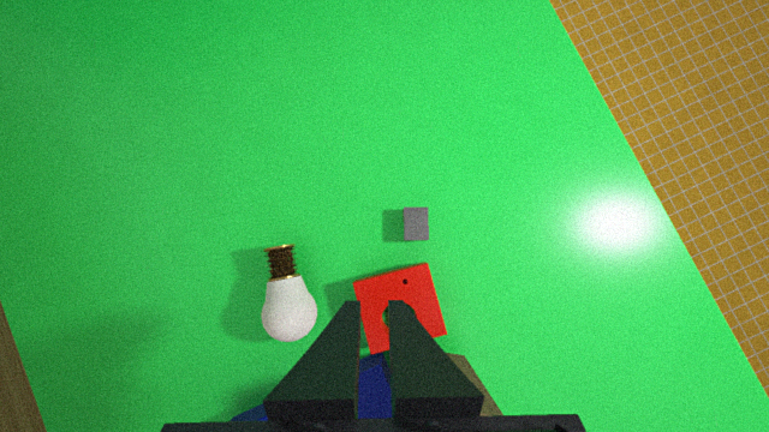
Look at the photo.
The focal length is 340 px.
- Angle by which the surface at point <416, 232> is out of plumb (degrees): 90 degrees
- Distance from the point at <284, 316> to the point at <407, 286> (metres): 0.09 m
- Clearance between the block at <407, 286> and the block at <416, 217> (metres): 0.02 m
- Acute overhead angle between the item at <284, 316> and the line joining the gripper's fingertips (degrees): 80 degrees
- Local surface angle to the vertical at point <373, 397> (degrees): 90 degrees
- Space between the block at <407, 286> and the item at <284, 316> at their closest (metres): 0.03 m
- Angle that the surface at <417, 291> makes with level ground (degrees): 0 degrees
